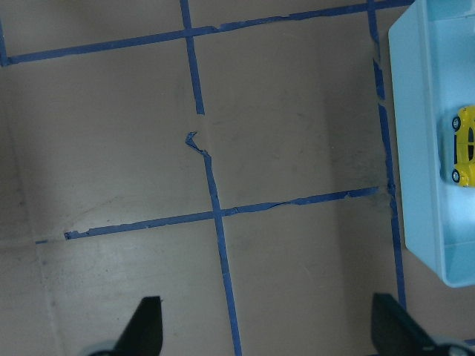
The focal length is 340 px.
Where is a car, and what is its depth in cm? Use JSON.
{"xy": [461, 177], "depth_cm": 44.1}
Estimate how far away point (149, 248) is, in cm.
46.8
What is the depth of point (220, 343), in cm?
48.4
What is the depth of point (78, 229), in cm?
46.4
